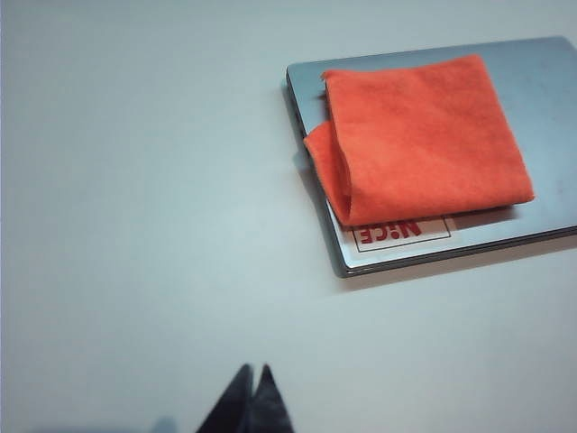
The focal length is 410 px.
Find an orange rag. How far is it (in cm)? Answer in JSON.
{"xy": [416, 143], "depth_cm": 35.5}
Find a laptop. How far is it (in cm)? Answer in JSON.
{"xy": [532, 71], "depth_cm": 43.3}
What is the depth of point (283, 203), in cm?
35.7
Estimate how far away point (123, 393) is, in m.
0.273
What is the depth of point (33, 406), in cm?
26.6
